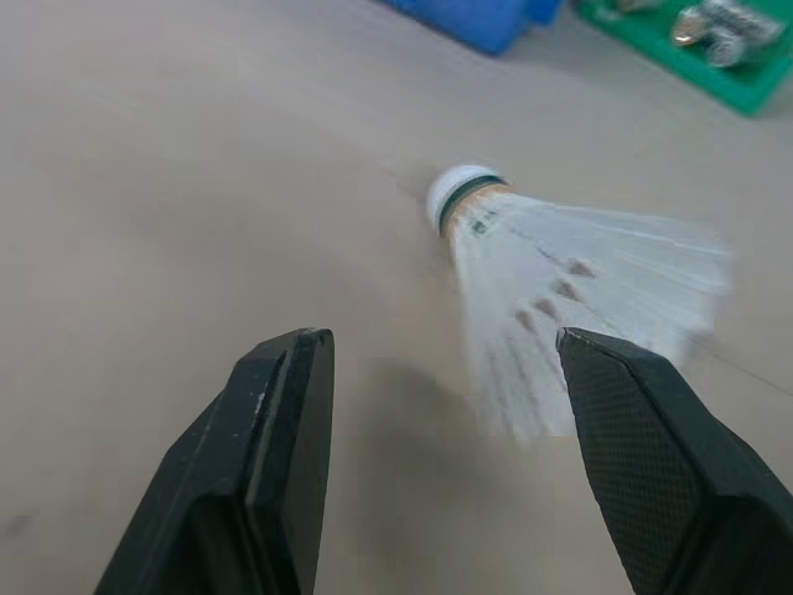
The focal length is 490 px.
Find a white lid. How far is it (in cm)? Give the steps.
Location: (455, 176)
Opposite edges: (429, 214), (479, 166)
Size in the image = √((479 - 429)² + (214 - 166)²) = 69 px
True size ≈ 2.4 cm
Distance = focal length · true size / size in the image = 490 · 2.4 / 69 = 17.0 cm
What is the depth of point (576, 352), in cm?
9.4
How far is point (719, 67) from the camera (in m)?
0.299
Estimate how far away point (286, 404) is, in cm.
6.7
